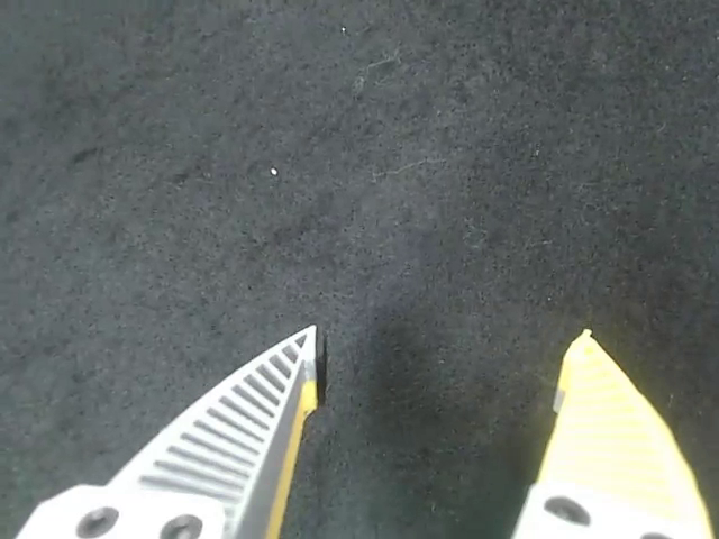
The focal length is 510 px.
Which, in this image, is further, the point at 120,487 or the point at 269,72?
the point at 269,72

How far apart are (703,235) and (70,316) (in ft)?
0.67

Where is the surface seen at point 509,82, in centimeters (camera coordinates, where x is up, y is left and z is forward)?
(6.0, -5.3, 16.9)

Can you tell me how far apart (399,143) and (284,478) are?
0.11 meters

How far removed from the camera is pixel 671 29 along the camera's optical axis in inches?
6.81

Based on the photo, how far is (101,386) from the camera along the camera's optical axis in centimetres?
15.5

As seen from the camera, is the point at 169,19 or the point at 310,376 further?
the point at 169,19

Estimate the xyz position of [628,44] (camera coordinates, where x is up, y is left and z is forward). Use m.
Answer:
(0.074, -0.094, 0.172)

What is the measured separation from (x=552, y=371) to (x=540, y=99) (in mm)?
88

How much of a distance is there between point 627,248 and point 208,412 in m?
0.14

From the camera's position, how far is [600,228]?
166 millimetres

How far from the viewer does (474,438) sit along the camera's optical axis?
15.9 centimetres

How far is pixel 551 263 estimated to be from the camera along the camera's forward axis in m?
0.16

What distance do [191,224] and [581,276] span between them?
0.12 meters

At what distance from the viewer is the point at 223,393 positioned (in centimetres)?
10.2

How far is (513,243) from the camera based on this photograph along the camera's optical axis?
164 mm

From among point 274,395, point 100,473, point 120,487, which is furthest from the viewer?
point 100,473

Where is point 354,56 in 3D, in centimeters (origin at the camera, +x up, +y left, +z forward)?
(6.8, -0.2, 16.7)

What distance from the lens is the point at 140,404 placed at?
15.5cm

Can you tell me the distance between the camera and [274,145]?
0.16m

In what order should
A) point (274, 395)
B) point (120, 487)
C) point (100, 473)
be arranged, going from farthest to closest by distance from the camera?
1. point (100, 473)
2. point (274, 395)
3. point (120, 487)

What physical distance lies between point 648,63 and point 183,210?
0.16 m
